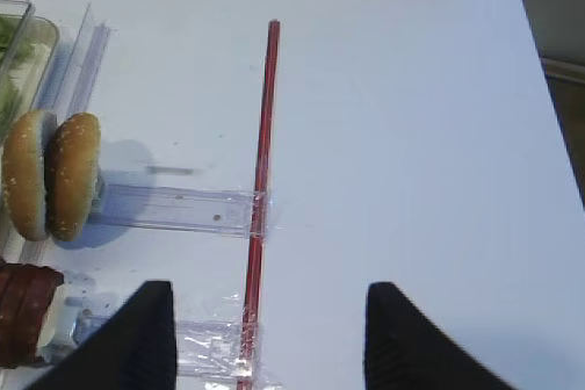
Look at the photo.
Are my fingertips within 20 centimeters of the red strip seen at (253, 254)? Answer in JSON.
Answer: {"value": false}
